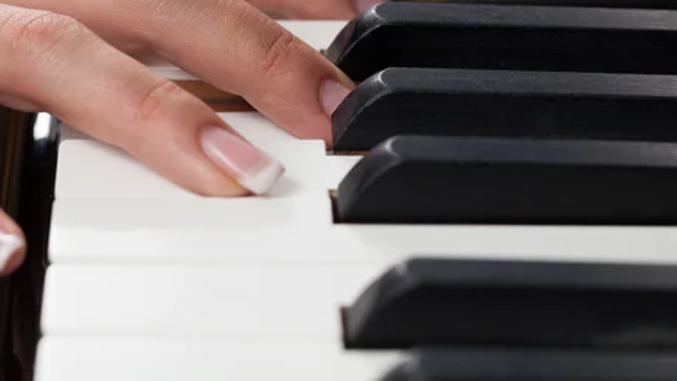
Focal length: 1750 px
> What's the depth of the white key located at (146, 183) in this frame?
12.5 in from the camera.
